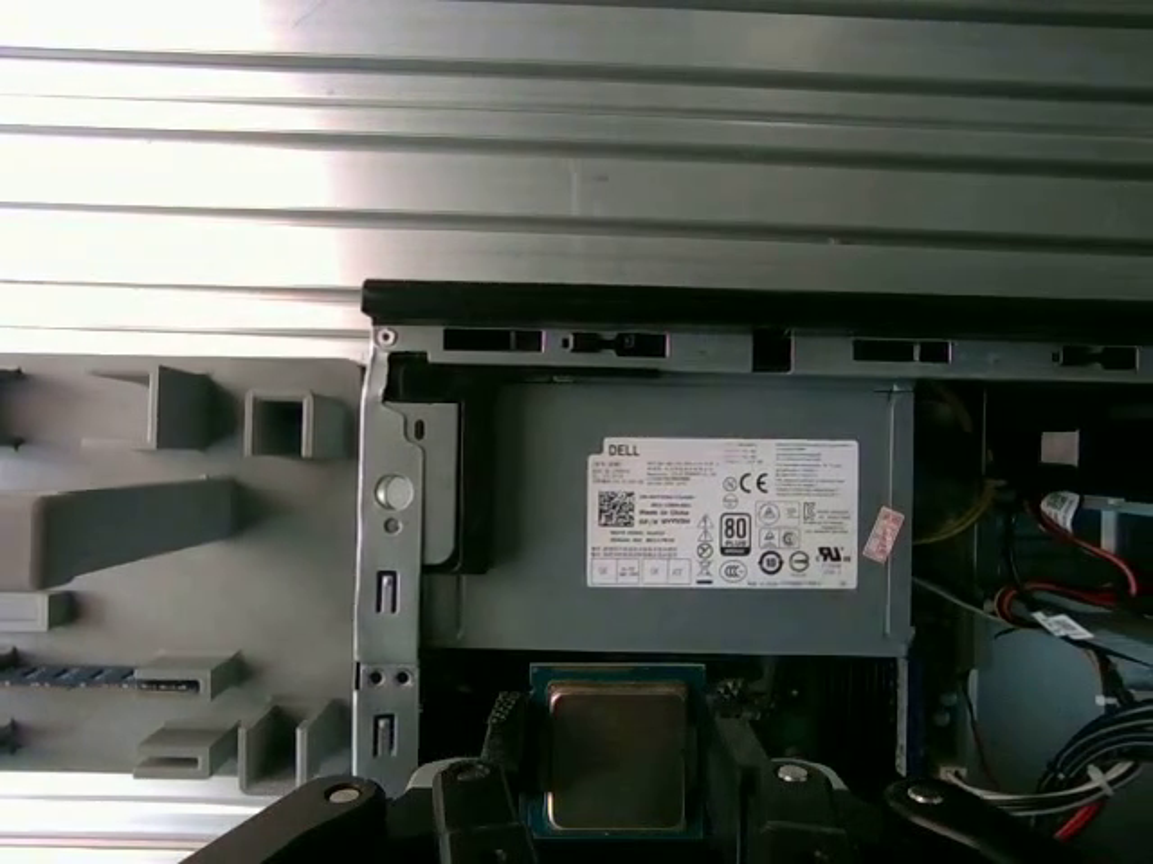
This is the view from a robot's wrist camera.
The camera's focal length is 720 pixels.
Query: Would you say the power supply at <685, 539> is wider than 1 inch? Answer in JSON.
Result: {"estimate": true}
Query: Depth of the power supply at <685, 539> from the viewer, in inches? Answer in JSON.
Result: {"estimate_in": 8.0}
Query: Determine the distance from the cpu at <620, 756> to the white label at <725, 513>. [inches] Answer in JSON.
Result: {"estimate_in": 3.1}
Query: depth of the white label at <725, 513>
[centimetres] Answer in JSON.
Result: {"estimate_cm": 20.4}
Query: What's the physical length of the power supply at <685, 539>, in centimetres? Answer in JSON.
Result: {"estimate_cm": 11.3}
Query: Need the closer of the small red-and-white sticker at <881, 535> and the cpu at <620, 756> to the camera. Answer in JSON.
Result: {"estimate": "cpu"}
